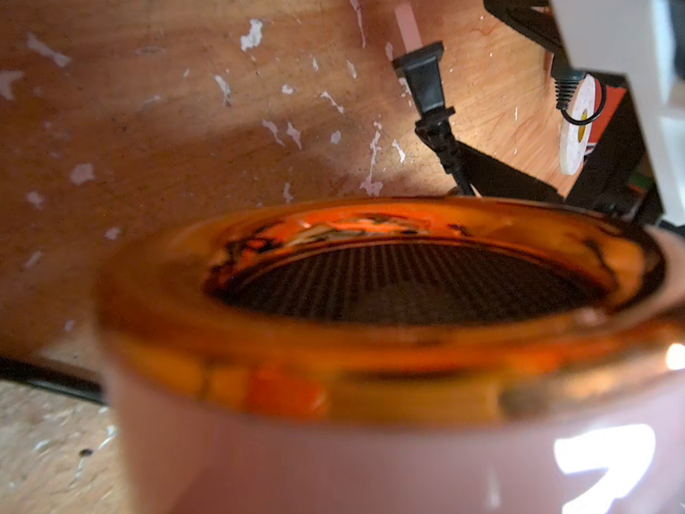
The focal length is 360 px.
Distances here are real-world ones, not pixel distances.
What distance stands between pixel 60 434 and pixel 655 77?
6.89 inches

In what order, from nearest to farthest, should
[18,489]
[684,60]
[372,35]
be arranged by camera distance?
[684,60] → [18,489] → [372,35]

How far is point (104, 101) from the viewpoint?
0.11 meters

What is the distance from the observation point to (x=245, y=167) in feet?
0.45

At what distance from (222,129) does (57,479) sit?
10.9 centimetres

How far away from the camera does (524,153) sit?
1.051ft

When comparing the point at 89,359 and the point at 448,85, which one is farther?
the point at 448,85

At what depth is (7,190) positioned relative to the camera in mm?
100

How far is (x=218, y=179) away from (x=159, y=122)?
0.02m

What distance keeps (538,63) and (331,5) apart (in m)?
0.24

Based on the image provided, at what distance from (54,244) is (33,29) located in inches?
1.90

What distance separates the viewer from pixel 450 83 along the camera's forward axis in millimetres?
207

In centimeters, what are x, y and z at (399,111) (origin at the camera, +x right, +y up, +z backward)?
(3.1, 7.2, -18.2)

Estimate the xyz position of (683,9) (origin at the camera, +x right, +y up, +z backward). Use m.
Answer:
(0.057, 0.039, -0.048)

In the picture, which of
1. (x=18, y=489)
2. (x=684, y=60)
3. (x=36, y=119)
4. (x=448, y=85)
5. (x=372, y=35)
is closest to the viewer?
(x=684, y=60)

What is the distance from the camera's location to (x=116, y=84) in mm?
106

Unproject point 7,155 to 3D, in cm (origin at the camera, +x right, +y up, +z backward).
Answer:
(-7.6, 2.3, -9.8)

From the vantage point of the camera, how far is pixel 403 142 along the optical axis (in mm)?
190

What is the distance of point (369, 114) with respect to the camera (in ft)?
0.55

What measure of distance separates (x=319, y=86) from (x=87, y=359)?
11.5cm

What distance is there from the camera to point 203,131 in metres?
0.12

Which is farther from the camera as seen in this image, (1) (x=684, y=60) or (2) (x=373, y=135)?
(2) (x=373, y=135)

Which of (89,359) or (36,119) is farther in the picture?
(89,359)
